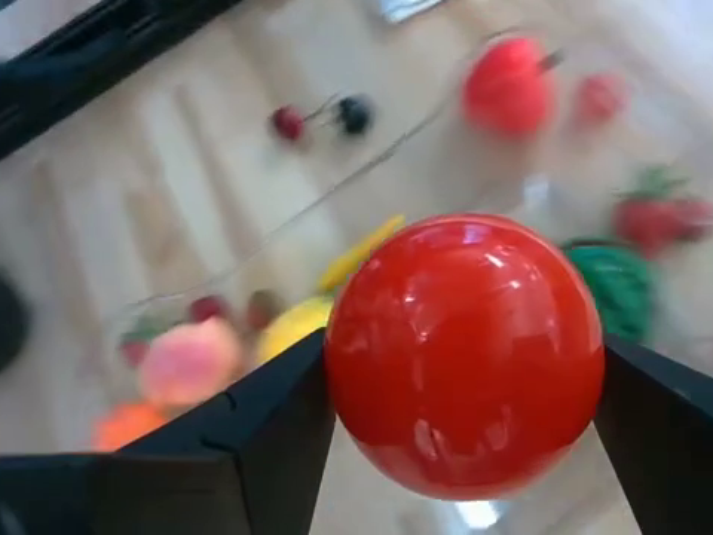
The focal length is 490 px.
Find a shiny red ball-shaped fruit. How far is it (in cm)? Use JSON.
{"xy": [464, 348], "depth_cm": 7.9}
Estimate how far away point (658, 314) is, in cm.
25.5
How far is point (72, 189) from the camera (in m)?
0.382
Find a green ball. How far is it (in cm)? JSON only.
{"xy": [612, 268], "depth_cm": 22.0}
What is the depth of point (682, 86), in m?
0.294
